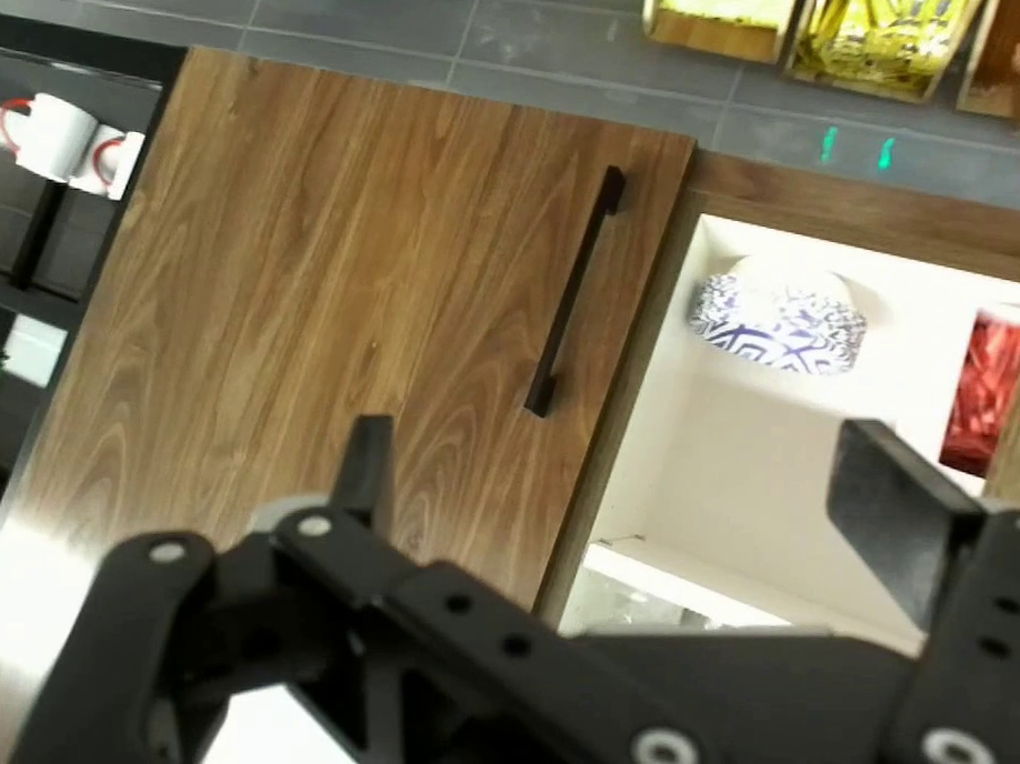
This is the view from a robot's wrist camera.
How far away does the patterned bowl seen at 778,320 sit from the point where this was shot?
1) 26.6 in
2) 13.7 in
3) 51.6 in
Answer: 1) 26.6 in
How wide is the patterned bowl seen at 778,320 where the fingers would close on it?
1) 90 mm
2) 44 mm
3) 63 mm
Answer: 1) 90 mm
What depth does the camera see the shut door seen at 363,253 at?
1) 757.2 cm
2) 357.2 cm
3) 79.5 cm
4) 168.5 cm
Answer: 3) 79.5 cm
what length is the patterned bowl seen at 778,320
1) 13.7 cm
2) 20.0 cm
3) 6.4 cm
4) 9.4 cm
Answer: 1) 13.7 cm
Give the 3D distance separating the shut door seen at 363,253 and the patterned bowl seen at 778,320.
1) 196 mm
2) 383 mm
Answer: 2) 383 mm
